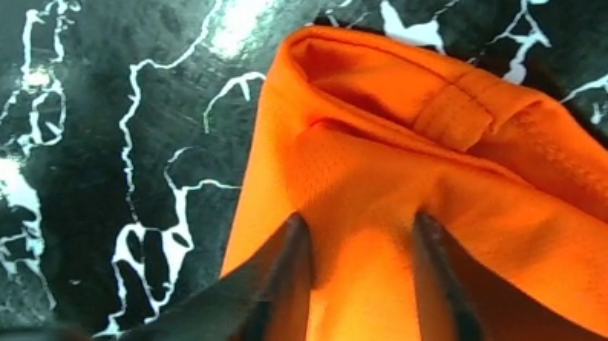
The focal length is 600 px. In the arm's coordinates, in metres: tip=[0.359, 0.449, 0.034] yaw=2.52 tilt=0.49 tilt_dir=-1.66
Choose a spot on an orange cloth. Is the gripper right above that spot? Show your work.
Orange cloth: at (380, 130)
Where the gripper would land: (360, 226)
Error right in the picture ≈ 0.004 m
Error up in the picture ≈ 0.024 m
Picture right, in the arm's axes = (cos(yaw), sin(yaw)) = (cos(2.52), sin(2.52)) = (-0.813, 0.582)
Picture up, in the arm's axes = (-sin(yaw), cos(yaw)) = (-0.582, -0.813)
Move = error right · picture right + error up · picture up = 0.004 · (-0.813, 0.582) + 0.024 · (-0.582, -0.813) = (-0.017, -0.017) m
New position = tip + move = (0.359, 0.449) + (-0.017, -0.017) = (0.342, 0.432) m
Distance to move = √((-0.017)² + (-0.017)²) = 0.024 m
Lined up (within 0.02 m)? 0.024 ≥ 0.02, so no
